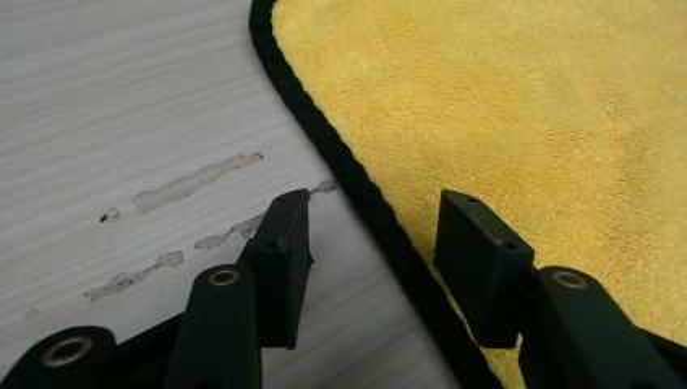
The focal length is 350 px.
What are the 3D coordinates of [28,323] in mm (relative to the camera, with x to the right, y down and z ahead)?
(-90, 37, 100)

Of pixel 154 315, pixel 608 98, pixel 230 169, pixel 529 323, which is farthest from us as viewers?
pixel 608 98

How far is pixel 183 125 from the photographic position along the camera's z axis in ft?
0.439

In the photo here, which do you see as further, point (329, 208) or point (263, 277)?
point (329, 208)

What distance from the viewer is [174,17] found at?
163mm

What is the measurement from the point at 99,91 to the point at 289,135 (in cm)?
8.0

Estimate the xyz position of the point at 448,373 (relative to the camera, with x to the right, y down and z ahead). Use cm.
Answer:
(2.9, 5.0, 9.7)

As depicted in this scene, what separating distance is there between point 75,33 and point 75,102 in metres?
0.043

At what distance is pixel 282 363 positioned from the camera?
0.318 feet

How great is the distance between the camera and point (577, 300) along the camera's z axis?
0.200ft

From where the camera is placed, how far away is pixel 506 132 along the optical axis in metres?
0.137

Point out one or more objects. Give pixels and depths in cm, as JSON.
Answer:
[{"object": "black hem", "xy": [357, 190], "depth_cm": 12.2}]

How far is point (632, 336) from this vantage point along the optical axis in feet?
0.175

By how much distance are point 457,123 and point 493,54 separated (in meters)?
0.046

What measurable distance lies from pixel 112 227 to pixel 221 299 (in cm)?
7.4

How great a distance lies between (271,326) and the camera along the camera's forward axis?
0.074 m

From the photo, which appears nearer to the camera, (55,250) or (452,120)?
(55,250)

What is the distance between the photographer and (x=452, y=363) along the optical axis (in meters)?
0.098
